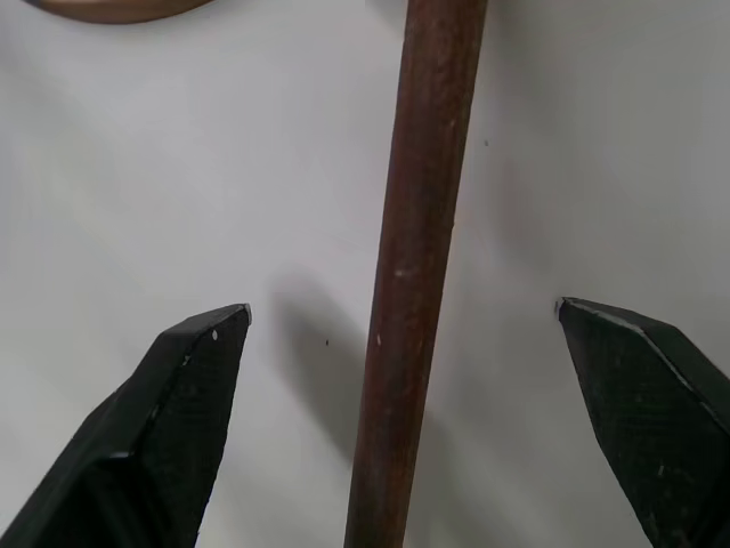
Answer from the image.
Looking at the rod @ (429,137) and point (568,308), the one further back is point (568,308).
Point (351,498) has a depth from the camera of 91 millimeters.
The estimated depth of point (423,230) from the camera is 76 millimeters.
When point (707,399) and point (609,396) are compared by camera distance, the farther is point (609,396).
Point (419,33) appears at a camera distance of 71 millimeters.
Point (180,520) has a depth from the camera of 66 millimeters.
